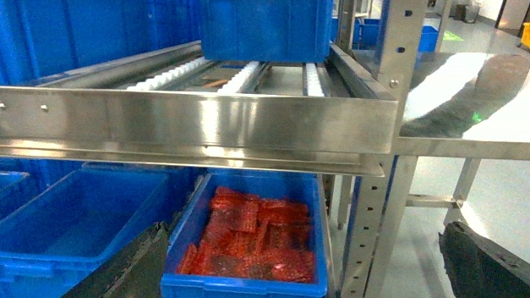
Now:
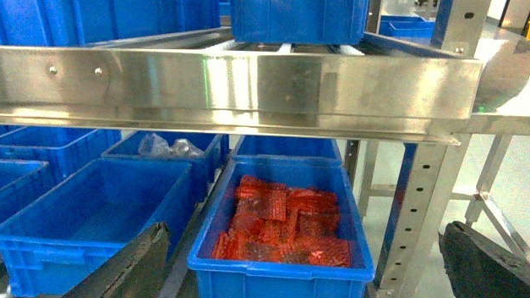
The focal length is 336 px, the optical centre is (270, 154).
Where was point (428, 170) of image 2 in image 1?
[377, 191]
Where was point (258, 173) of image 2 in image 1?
[232, 184]
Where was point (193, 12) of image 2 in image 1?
[166, 28]
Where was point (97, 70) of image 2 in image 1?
[43, 107]
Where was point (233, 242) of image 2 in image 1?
[200, 255]
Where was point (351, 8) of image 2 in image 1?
[315, 28]
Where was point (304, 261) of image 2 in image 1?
[267, 273]
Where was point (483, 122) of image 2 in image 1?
[427, 146]
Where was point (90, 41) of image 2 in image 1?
[45, 73]
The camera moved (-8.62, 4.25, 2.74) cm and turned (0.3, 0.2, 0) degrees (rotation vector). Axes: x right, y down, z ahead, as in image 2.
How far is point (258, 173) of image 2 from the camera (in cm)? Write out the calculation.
Same point in image 1: (232, 184)
Lens distortion: small
Corrected for the turn = (232, 184) rotated by (-0.3, -0.2, 0) degrees = (231, 186)
Shift in x = 231 - 258 = -27 px
Pixels from centre = 231 - 270 = -39 px
Depth = (focal length × move right - pixels from centre × move ahead) / shift = (336 × (-8.62) - (-39) × 2.74) / (-27) = (-2896.32 - (-106.86)) / (-27) = -2789.46 / (-27) = 103.3 cm
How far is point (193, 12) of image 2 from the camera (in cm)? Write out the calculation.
Same point in image 1: (166, 28)
Lens distortion: small
Corrected for the turn = (166, 28) rotated by (-0.3, -0.2, 0) degrees = (165, 30)
Shift in x = 165 - 193 = -28 px
Pixels from centre = 165 - 270 = -105 px
Depth = (focal length × move right - pixels from centre × move ahead) / shift = (336 × (-8.62) - (-105) × 2.74) / (-28) = (-2896.32 - (-287.7)) / (-28) = -2608.62 / (-28) = 93.2 cm
